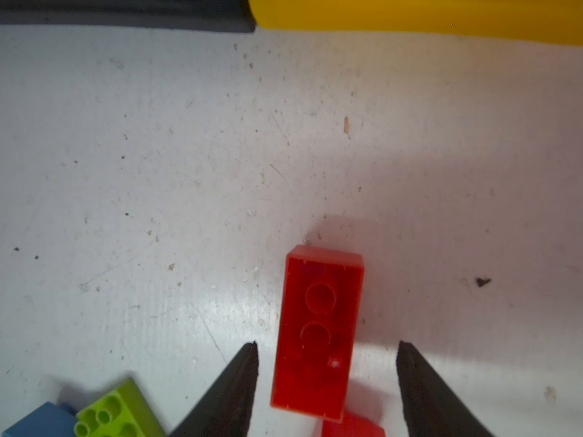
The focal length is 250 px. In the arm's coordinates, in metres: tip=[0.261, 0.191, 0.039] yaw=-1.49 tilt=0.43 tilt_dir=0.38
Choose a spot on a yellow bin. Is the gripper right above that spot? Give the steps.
Yellow bin: pixel (565, 22)
Spot straight below the gripper: (324, 344)
Offset right in the image: about 0.076 m
Offset up in the image: about 0.107 m
Image right, in the arm's axes = (cos(yaw), sin(yaw)) = (cos(-1.49), sin(-1.49)) = (0.081, -0.997)
Image up, in the arm's axes = (-sin(yaw), cos(yaw)) = (0.997, 0.081)
Move = offset right * image right + offset up * image up = 0.076 * (0.081, -0.997) + 0.107 * (0.997, 0.081) = (0.113, -0.067) m
Goal = tip + move = (0.261, 0.191) + (0.113, -0.067) = (0.374, 0.124) m
Length of the move = sqrt(0.113^2 + (-0.067)^2) = 0.131 m
Lined up (within 0.02 m)? 0.131 >= 0.02, so no
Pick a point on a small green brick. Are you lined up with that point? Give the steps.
Small green brick: pixel (118, 416)
Spot straight below the gripper: (324, 344)
Offset right in the image: about -0.113 m
Offset up in the image: about -0.052 m
Image right, in the arm's axes = (cos(yaw), sin(yaw)) = (cos(-1.49), sin(-1.49)) = (0.081, -0.997)
Image up, in the arm's axes = (-sin(yaw), cos(yaw)) = (0.997, 0.081)
Move = offset right * image right + offset up * image up = -0.113 * (0.081, -0.997) + (-0.052) * (0.997, 0.081) = (-0.061, 0.108) m
Goal = tip + move = (0.261, 0.191) + (-0.061, 0.108) = (0.200, 0.299) m
Length of the move = sqrt((-0.061)^2 + 0.108^2) = 0.124 m
Lined up (within 0.02 m)? 0.124 >= 0.02, so no
